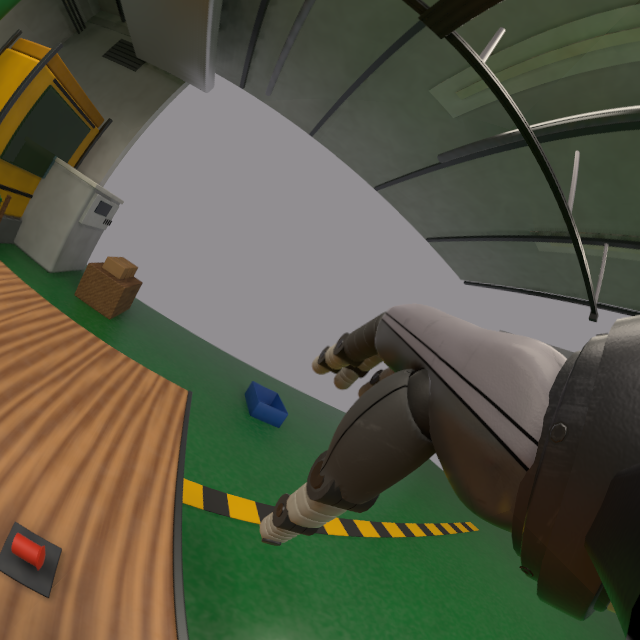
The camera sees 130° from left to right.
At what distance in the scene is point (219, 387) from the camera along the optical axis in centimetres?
325.8

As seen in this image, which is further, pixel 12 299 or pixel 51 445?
pixel 12 299

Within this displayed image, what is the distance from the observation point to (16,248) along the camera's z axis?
201.3 cm

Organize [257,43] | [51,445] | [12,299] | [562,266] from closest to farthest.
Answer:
[51,445]
[12,299]
[257,43]
[562,266]

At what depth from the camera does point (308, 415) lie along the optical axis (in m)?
4.366

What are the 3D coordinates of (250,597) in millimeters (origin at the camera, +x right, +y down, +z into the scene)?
(-337, 1347, 860)

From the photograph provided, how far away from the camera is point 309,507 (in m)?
0.090

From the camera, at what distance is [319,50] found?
94.01 inches

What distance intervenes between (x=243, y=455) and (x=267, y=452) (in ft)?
1.167

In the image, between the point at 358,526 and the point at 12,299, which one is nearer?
the point at 12,299

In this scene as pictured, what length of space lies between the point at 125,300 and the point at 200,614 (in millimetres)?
3454

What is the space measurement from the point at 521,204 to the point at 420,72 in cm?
219.0

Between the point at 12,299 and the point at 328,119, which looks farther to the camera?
the point at 328,119

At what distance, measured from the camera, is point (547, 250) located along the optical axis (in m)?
3.258

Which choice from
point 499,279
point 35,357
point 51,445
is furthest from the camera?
point 499,279

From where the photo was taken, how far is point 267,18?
2.040m

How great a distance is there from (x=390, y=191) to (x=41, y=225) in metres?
5.702

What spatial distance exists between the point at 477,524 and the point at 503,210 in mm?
4847

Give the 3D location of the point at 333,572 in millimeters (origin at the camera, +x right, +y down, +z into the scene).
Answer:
(87, 1632, 1302)

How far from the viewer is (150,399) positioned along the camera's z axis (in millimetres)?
804

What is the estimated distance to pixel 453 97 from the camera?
7.038 feet

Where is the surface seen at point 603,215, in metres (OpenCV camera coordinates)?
(3.363, -1.240, 1.946)

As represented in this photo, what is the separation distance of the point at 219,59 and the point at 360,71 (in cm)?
271.3
